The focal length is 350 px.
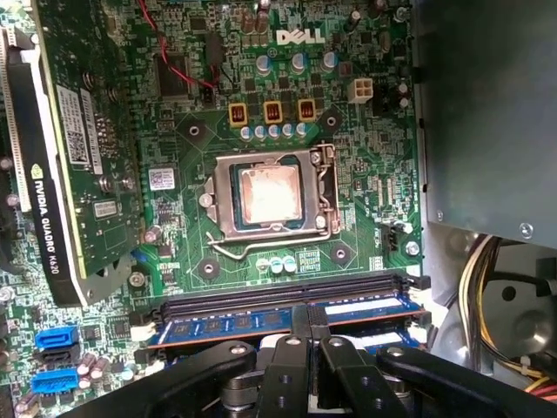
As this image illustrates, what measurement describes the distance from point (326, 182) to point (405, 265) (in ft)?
0.226

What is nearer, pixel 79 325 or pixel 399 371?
pixel 399 371

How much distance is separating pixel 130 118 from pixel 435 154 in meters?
0.168

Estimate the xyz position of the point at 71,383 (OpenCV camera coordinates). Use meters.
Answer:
(-0.112, 0.092, 0.184)

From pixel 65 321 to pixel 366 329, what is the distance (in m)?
0.162

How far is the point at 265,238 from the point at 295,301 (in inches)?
1.54

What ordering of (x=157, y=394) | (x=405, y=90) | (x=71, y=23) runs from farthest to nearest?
(x=405, y=90), (x=71, y=23), (x=157, y=394)

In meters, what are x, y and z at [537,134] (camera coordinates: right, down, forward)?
(0.097, -0.029, 0.128)

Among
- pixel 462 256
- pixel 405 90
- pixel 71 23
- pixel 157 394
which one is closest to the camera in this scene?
pixel 157 394

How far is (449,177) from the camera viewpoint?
0.609ft

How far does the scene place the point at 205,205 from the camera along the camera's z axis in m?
0.185

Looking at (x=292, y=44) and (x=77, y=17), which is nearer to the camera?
(x=77, y=17)

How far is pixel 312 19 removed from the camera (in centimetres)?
18.5

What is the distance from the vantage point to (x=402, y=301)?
7.22 inches

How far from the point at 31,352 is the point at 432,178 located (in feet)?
0.803

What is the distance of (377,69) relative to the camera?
0.191 m

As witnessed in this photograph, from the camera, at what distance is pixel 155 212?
18.6 centimetres

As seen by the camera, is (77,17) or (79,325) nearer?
(77,17)

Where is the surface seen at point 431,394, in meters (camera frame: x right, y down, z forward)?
(0.043, 0.051, 0.096)

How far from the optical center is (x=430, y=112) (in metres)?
0.198

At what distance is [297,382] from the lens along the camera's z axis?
0.088 metres

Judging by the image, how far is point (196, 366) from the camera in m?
0.099

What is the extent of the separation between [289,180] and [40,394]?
179mm
